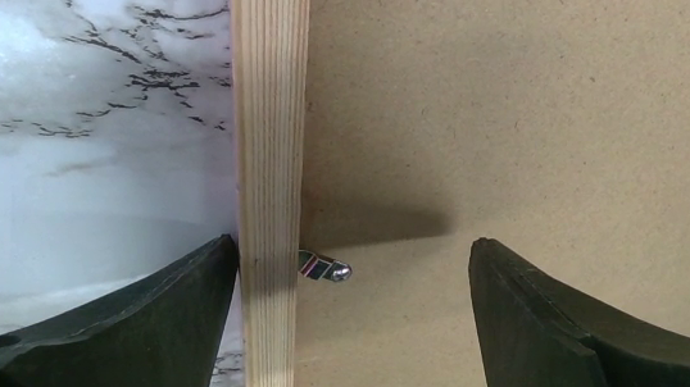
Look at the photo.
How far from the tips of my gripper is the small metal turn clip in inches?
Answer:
0.6 inches
